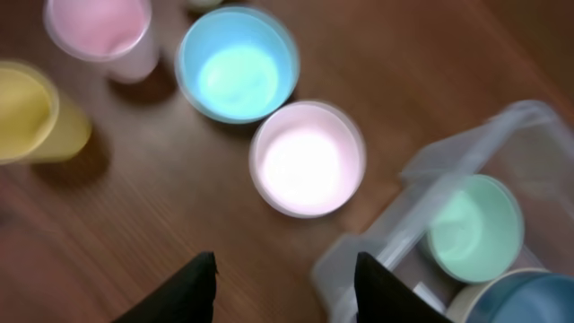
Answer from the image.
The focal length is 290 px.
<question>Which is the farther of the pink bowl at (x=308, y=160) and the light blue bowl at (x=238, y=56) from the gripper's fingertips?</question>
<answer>The light blue bowl.</answer>
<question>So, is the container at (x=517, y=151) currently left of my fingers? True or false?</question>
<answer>False.</answer>
